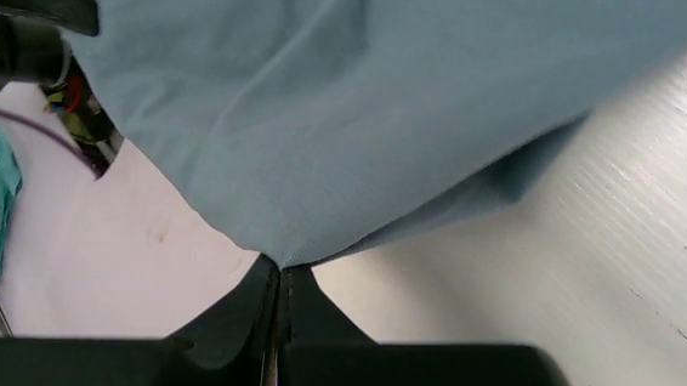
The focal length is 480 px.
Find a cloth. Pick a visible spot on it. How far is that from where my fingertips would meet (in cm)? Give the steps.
Where the fingertips would meet: at (284, 253), depth ≈ 14.9 cm
Cloth: at (348, 77), depth ≈ 22.1 cm
Forward = object depth - fingertip depth = 22.1 - 14.9 = 7.2 cm
Right of the fingertips ≈ 2.7 cm
Down from the fingertips ≈ -7.4 cm
Straight-line distance = sqrt(forward^2 + right^2 + down^2) = sqrt(7.2^2 + 2.7^2 + (-7.4)^2) = 10.7 cm
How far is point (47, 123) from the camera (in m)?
0.536
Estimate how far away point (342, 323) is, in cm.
8.5
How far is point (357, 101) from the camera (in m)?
0.215
